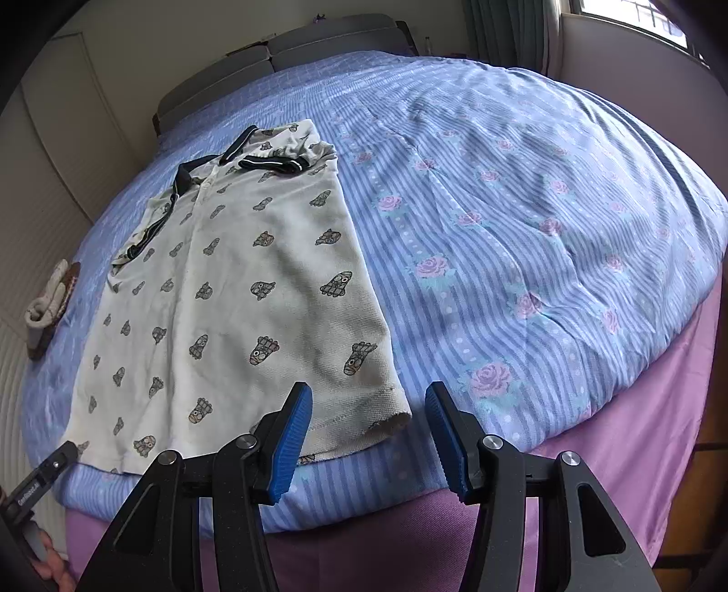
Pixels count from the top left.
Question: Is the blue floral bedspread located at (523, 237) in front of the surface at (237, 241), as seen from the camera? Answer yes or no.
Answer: Yes

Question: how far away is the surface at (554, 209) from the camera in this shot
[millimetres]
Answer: 183 mm, roughly.

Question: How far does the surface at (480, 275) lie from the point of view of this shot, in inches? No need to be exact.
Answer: The camera is 7 in from the surface at (480, 275).

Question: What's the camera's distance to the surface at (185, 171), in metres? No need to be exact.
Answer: Looks like 0.36 m.

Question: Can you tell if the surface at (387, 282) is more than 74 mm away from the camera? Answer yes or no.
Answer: Yes

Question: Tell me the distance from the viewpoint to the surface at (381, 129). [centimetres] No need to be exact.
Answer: Looks like 31 cm.

